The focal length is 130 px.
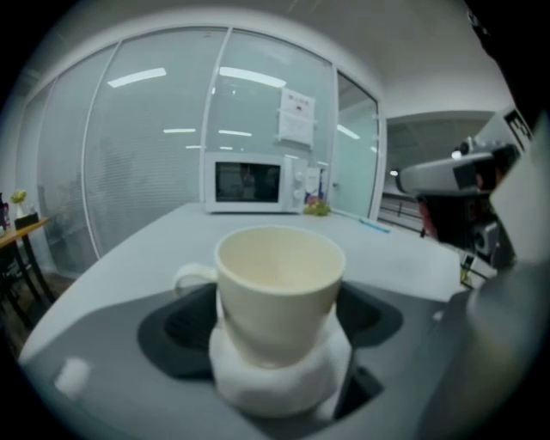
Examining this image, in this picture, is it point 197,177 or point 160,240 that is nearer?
point 160,240

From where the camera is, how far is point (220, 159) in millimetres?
453

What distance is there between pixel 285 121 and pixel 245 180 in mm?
724

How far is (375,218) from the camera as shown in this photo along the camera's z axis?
157.6cm

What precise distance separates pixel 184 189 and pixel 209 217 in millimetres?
488

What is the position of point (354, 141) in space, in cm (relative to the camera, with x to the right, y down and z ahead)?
(113.4, -115.2, 152.7)

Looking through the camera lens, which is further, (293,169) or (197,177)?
(197,177)

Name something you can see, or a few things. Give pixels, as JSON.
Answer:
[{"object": "cup", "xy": [279, 276]}]

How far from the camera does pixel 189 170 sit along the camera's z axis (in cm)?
72.6

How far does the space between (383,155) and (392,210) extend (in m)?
0.86

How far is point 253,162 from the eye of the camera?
1.603 ft

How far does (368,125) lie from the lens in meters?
1.32

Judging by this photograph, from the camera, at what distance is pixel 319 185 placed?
0.86 metres

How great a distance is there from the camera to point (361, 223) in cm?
51.9

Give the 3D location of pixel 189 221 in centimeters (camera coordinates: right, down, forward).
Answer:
(-30.7, 0.1, 41.2)

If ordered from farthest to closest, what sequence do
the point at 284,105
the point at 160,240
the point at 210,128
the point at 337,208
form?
the point at 337,208, the point at 284,105, the point at 210,128, the point at 160,240

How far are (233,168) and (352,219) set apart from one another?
0.60m

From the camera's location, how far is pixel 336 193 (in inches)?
77.97
